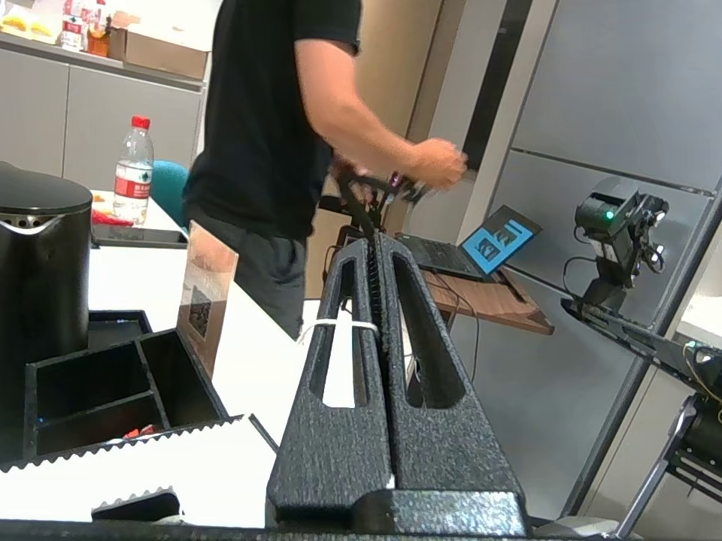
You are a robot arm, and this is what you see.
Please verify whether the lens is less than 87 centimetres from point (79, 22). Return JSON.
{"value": false}
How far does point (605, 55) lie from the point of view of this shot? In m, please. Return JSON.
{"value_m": 1.29}
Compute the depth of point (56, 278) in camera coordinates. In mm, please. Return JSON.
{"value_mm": 352}
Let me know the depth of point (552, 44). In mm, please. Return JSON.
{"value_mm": 1417}
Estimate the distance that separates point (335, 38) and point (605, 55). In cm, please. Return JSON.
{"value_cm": 85}
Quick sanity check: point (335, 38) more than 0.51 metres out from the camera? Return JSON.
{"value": true}
